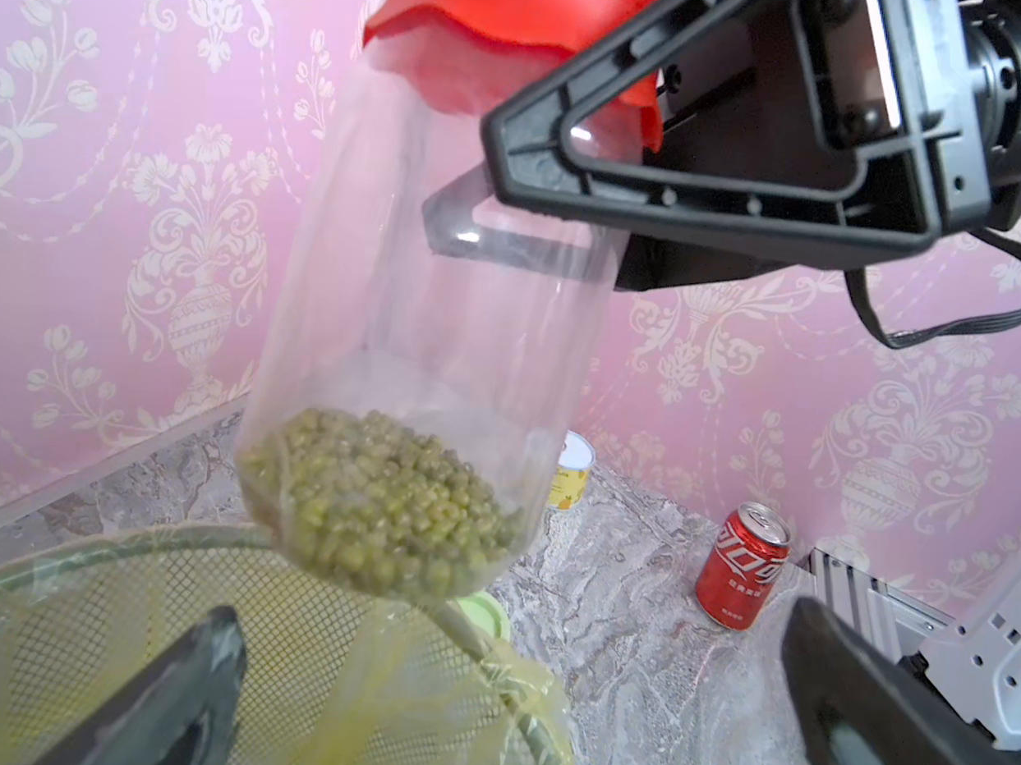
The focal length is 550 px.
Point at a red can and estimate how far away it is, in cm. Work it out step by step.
Position in the image: (749, 553)
Edge pixels: (718, 621), (770, 508)
Apparent span = √((770 - 718)² + (621 - 508)²) = 124 px
True span ≈ 12.5 cm
Distance = focal length · true span / apparent span = 550 · 12.5 / 124 = 55.4 cm
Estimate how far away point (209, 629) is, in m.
0.085
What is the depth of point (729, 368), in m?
0.742
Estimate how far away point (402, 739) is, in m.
0.211
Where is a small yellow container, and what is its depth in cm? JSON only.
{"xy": [580, 468], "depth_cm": 67.1}
